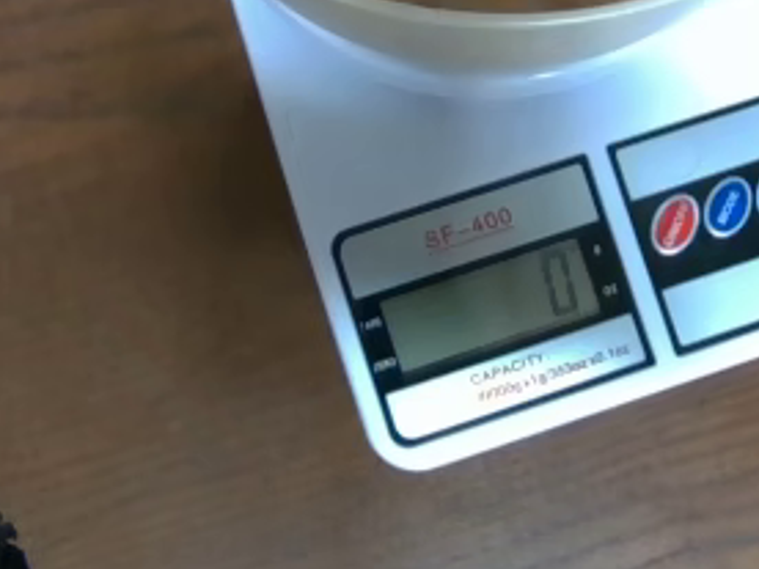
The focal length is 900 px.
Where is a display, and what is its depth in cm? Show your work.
Position in the image: (523, 295)
Endpoints: (392, 338), (588, 276)
Size in pixels = √((588 − 392)² + (338 − 276)²) = 206 px
Actual size ≈ 5.1 cm
Depth = focal length × actual size ÷ size in pixels = 900 × 5.1 ÷ 206 = 22.3 cm
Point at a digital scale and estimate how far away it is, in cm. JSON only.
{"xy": [595, 229], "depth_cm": 22.4}
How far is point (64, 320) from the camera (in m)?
0.24
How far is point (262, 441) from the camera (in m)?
0.23
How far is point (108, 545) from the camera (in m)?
0.23
